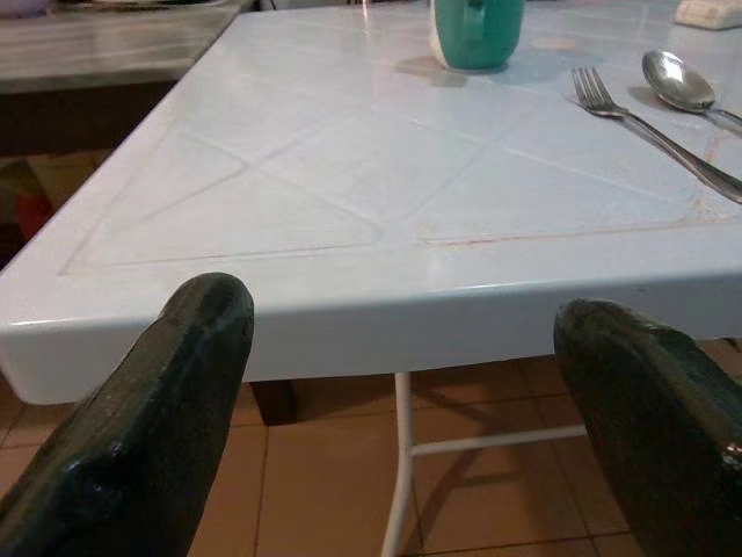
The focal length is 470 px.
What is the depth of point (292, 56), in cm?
49.3
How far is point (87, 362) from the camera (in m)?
0.169
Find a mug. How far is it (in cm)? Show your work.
Position in the image: (475, 34)
Endpoints: (430, 35), (518, 35)
Apparent span = 518 − 430 = 88 px
Real span ≈ 7.7 cm
Depth = focal length × real span ÷ apparent span = 470 × 7.7 ÷ 88 = 41.1 cm
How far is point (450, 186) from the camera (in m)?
0.239
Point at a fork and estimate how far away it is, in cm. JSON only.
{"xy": [594, 98], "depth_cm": 33.2}
